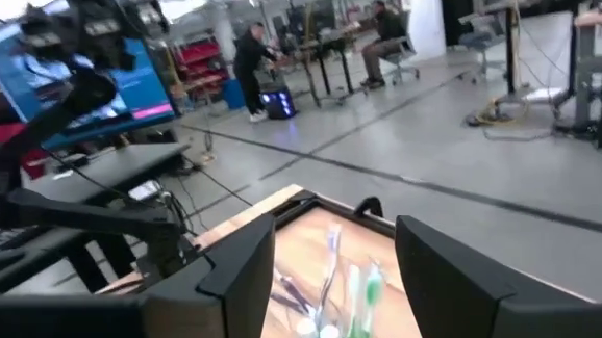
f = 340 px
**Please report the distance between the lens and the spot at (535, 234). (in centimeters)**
Somewhere near 177 centimeters.

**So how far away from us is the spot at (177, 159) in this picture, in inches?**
The camera is 48 inches from the spot at (177, 159).

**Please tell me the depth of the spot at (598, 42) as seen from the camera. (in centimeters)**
Maybe 245 centimeters.

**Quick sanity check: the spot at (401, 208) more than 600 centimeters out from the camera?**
No.

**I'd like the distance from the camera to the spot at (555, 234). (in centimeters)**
Approximately 174 centimeters.

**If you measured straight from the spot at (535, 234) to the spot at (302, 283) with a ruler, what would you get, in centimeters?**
Approximately 170 centimeters.

